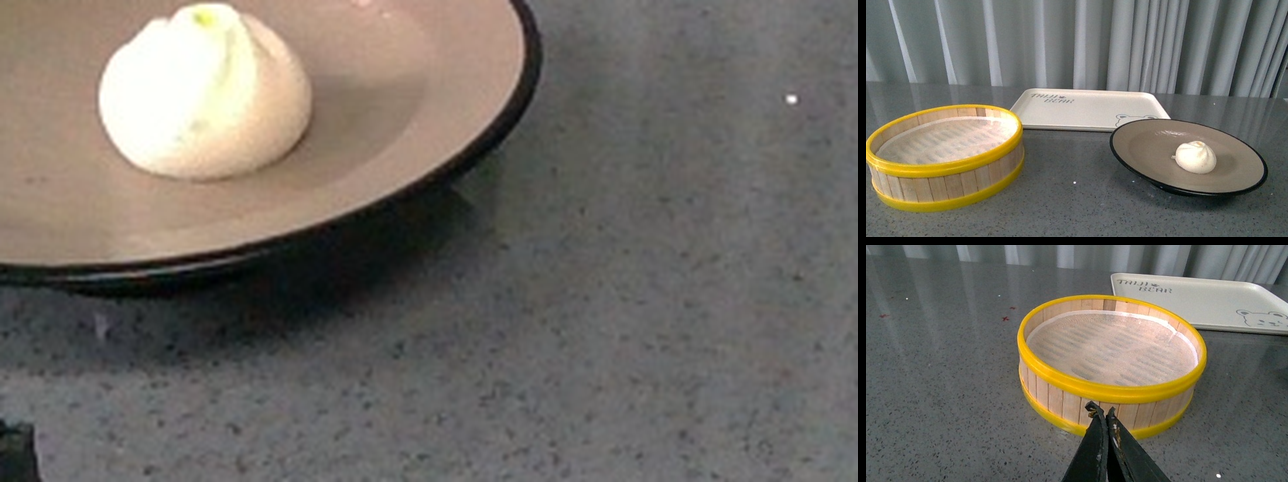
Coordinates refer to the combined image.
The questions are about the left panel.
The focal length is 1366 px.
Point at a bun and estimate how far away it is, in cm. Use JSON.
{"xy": [206, 89], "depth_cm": 35.8}
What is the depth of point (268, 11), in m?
0.450
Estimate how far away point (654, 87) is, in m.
0.466
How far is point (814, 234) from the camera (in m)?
0.391
